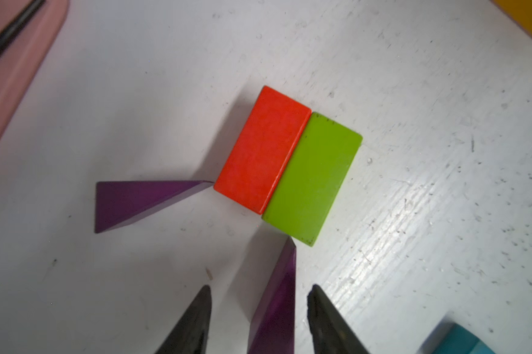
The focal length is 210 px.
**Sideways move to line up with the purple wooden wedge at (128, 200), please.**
Left 7.0 cm

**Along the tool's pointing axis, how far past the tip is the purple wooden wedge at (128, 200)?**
3.0 cm

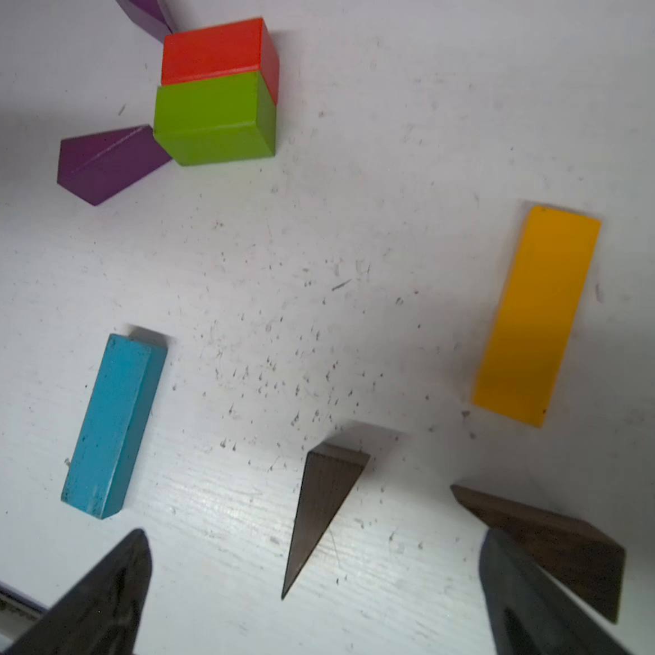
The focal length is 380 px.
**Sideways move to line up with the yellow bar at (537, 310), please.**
Right 9.7 cm

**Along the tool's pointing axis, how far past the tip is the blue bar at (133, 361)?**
11.6 cm

